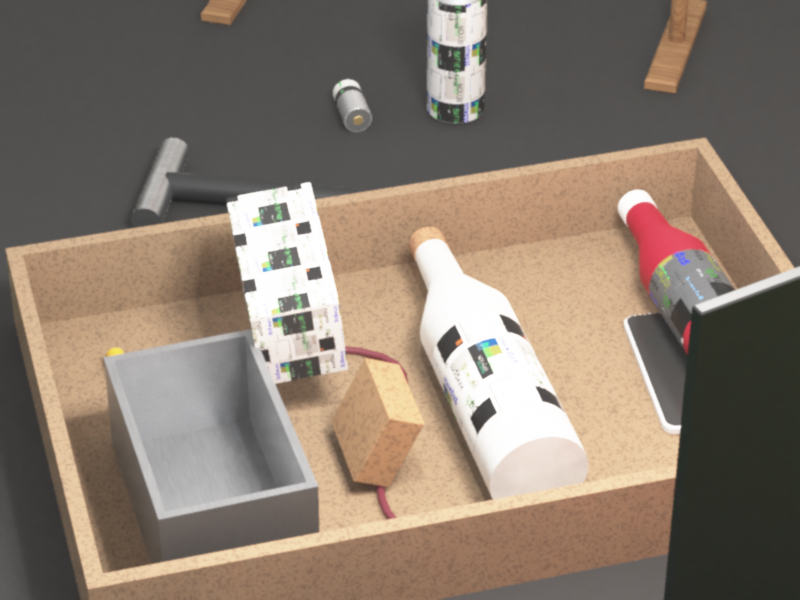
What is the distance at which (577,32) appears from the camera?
2.294 meters

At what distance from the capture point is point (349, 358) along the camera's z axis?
189.0 centimetres

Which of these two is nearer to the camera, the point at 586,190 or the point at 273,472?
the point at 273,472

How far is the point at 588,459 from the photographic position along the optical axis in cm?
179.4

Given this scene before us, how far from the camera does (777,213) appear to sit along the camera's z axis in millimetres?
2054

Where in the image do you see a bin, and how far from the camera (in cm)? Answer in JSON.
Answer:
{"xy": [207, 448], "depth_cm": 179.9}

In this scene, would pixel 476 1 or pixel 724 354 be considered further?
pixel 476 1

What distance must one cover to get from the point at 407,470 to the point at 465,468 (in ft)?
0.145

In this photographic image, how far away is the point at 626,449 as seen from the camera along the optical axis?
1.803 meters

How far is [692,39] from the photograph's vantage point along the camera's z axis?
7.426ft

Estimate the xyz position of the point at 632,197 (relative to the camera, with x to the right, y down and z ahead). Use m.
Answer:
(0.196, -0.087, 1.986)

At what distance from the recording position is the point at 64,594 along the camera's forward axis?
1.683m

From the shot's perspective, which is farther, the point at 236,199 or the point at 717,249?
the point at 717,249

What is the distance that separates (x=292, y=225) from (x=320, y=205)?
132 mm

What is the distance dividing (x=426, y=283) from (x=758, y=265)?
0.885ft

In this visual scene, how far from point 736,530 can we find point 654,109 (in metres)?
0.969

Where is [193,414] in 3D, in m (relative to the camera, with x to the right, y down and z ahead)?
(-0.159, 0.088, 1.806)

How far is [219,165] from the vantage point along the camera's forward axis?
211.2 cm
